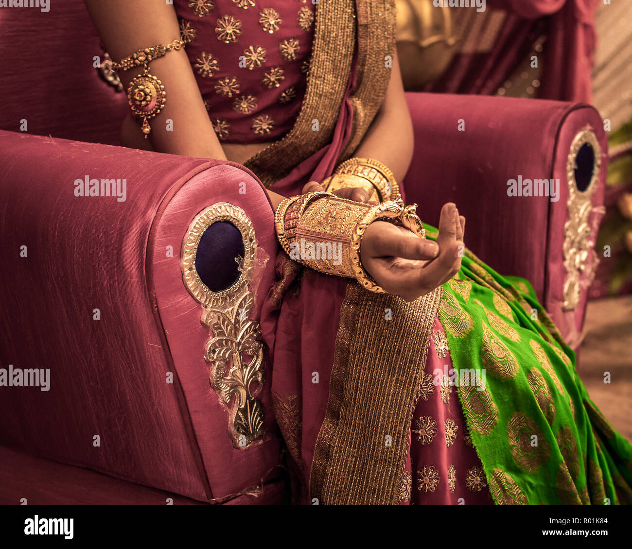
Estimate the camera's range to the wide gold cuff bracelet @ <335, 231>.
The depth is 87.6 centimeters.
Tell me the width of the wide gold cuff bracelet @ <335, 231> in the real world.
6.8 centimeters, roughly.
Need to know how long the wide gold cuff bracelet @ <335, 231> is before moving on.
Around 12.5 centimeters long.
